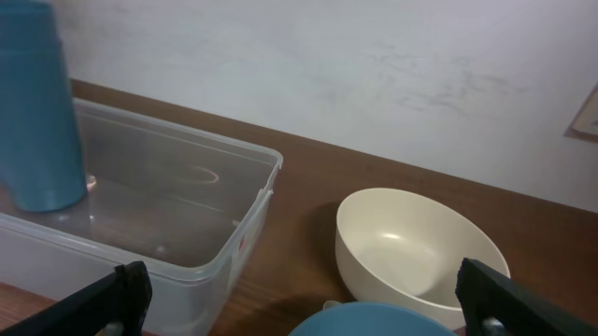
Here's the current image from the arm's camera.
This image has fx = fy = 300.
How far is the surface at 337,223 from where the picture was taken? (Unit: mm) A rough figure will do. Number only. 300
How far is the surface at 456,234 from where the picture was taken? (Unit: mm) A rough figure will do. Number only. 347
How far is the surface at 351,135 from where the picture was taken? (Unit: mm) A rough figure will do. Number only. 616
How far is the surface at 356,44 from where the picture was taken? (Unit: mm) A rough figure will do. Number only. 538
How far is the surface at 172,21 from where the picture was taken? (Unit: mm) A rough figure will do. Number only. 599
